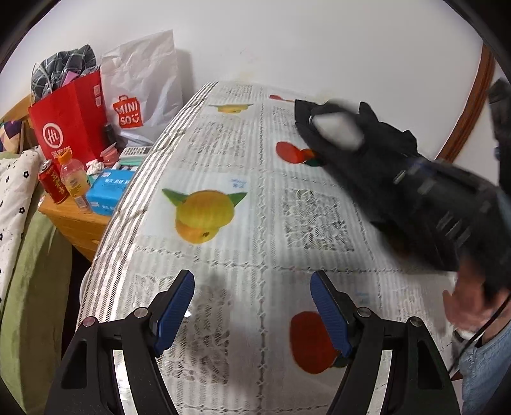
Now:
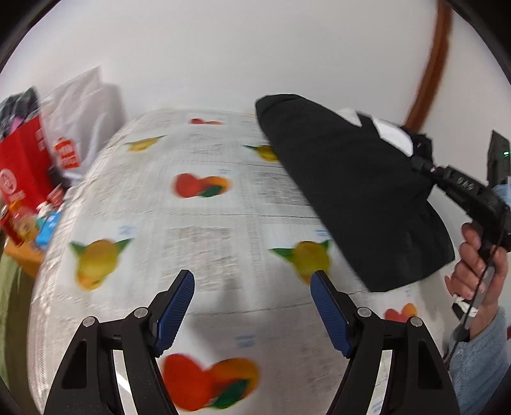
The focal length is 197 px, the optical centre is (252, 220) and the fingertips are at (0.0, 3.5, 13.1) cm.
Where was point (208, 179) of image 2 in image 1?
[308, 151]
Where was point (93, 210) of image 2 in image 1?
[188, 160]
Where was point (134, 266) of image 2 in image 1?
[252, 220]
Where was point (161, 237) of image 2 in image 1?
[277, 195]
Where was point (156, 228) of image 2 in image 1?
[269, 186]
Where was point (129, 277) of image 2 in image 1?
[248, 231]
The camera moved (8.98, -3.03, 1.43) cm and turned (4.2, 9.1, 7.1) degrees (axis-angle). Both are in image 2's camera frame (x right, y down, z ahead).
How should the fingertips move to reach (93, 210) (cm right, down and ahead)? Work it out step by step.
Match in image 1: (188, 160)
Lens distortion: too large to triangulate
Estimated depth ≈ 19.4 cm
Right of the camera ≈ -20.7 cm
Down from the camera ≈ -1.4 cm
Offset = (right, down, depth) - fingertips = (-20.7, -1.4, 19.4) - (0.0, 3.5, 13.1) = (-20.7, -4.9, 6.3) cm
Between the fingers? no
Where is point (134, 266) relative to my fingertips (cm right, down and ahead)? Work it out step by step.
Match in image 1: (252, 220)
Lens distortion: too large to triangulate
Estimated depth ≈ 16.6 cm
Right of the camera ≈ -11.7 cm
Down from the camera ≈ 4.5 cm
Offset = (right, down, depth) - fingertips = (-11.7, 4.5, 16.6) - (0.0, 3.5, 13.1) = (-11.7, 1.0, 3.5) cm
Between the fingers? no
